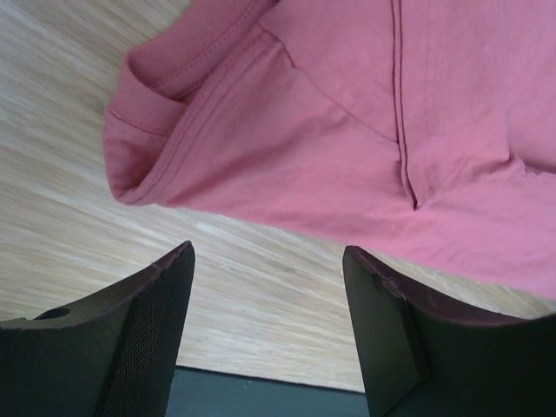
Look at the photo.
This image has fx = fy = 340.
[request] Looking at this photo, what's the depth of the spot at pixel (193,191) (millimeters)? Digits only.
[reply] 182
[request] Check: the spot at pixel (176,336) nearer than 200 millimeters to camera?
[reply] yes
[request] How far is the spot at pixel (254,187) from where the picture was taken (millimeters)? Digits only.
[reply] 202
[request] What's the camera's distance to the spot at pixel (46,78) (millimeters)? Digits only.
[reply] 139
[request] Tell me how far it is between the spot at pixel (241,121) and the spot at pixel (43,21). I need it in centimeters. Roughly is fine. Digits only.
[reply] 9
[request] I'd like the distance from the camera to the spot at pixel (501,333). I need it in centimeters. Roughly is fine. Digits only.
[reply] 5
